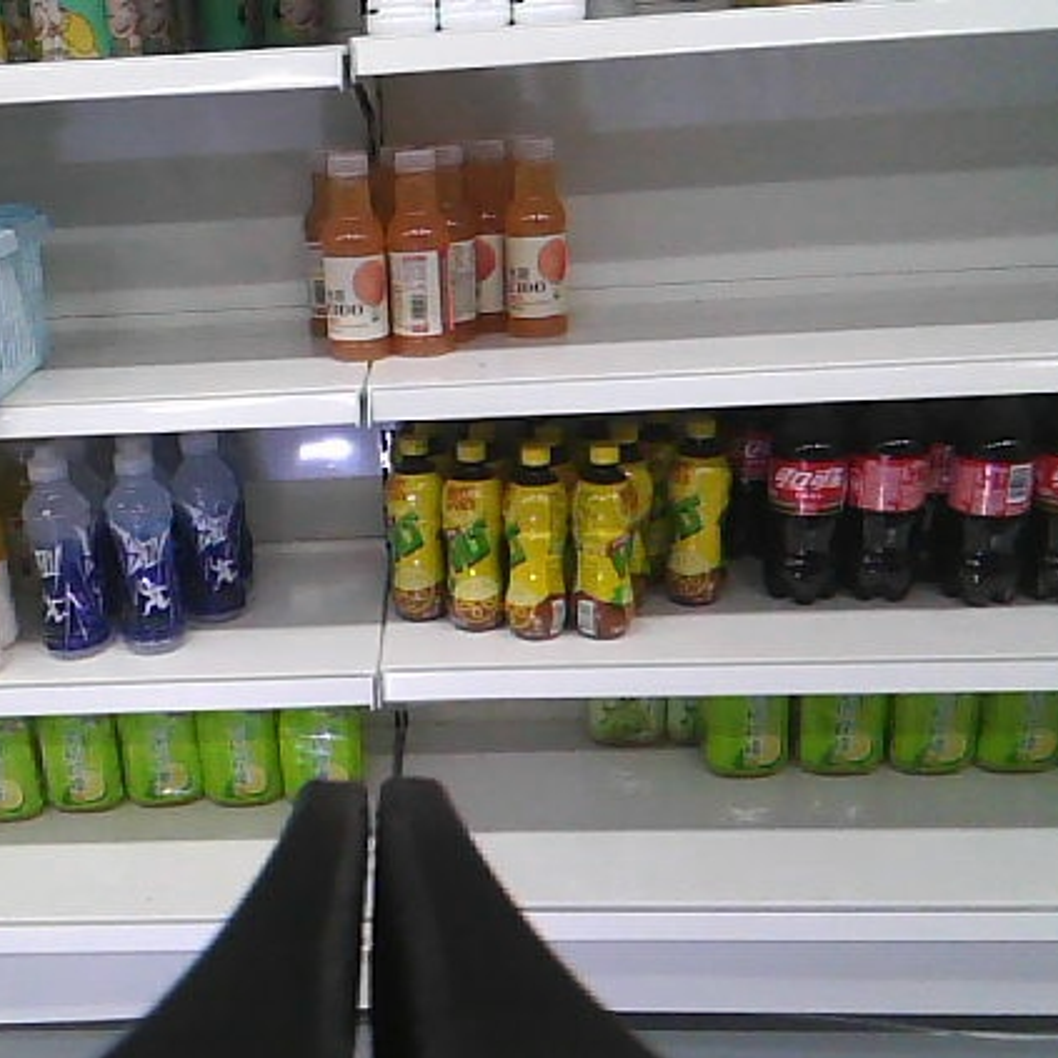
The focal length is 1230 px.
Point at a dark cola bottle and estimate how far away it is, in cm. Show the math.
Location: (811, 436)
Edges: (769, 502), (844, 507)
Apparent size = √((844 − 769)² + (507 − 502)²) = 75 px
Actual size ≈ 6.7 cm
Distance from the camera = focal length × actual size / apparent size = 1230 × 6.7 / 75 = 109.9 cm
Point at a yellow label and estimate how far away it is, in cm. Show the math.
Location: (701, 481)
Edges: (699, 458), (699, 574)
Apparent size = 574 − 458 = 116 px
Actual size ≈ 11.2 cm
Distance from the camera = focal length × actual size / apparent size = 1230 × 11.2 / 116 = 118.8 cm
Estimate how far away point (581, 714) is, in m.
1.446
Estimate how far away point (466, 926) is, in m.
0.084
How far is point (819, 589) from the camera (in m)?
1.188
